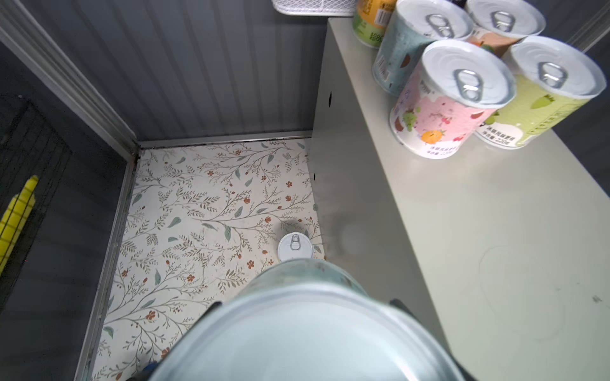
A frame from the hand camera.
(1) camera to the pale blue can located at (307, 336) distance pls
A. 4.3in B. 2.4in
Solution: B
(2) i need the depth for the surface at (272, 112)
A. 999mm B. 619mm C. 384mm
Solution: B
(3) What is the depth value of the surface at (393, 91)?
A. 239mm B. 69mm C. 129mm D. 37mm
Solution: A
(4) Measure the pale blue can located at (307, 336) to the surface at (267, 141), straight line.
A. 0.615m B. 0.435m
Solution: A
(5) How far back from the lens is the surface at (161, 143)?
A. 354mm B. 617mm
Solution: B
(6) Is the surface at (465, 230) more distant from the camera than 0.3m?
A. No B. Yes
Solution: A
